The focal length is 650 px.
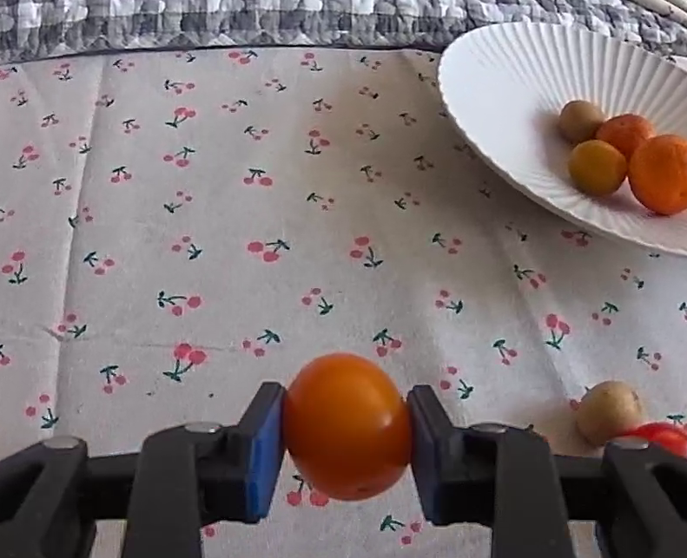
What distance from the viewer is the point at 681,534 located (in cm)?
6.6

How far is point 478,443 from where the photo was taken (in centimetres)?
10.5

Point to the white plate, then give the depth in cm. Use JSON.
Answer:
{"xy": [494, 80], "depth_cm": 35.1}

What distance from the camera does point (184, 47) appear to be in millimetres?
376

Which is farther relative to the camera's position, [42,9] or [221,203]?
[42,9]

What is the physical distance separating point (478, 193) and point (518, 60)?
0.111 m

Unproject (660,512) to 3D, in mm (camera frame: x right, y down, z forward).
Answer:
(40, 30, 71)

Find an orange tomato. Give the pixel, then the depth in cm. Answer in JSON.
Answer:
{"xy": [346, 428], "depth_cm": 13.2}

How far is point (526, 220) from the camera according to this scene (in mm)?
310

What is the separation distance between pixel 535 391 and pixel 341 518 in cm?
9.2

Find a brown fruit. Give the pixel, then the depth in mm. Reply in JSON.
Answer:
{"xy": [610, 411], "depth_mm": 216}

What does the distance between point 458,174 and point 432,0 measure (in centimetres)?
15.5

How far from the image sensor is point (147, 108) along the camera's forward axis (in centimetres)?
34.1

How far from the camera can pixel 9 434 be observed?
20.4 centimetres

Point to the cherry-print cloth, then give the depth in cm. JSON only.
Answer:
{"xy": [95, 254], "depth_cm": 26.6}

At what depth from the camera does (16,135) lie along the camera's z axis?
0.314 metres

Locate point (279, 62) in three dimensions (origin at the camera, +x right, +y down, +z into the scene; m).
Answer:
(-0.039, -0.132, 0.378)

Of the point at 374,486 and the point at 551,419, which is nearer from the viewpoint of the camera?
the point at 374,486

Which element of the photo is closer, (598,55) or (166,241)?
(166,241)

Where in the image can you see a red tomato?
[669,435]

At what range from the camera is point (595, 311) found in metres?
0.276

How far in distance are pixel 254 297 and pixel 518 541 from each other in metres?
0.202
